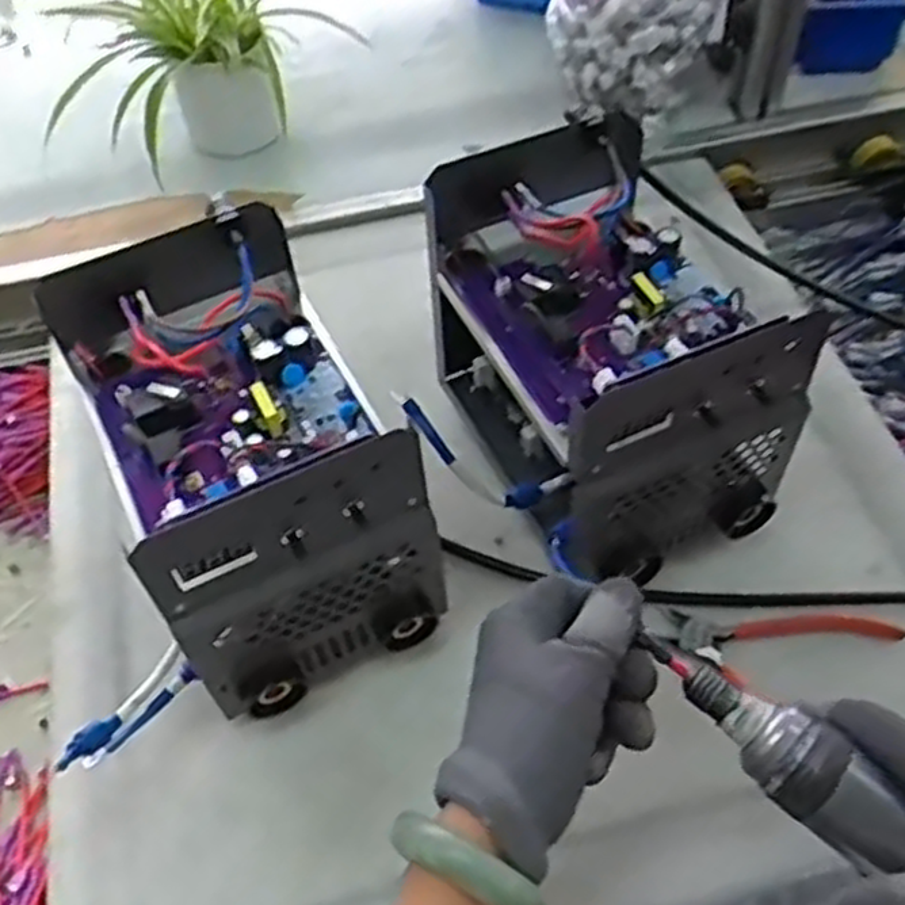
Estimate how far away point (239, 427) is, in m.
0.509
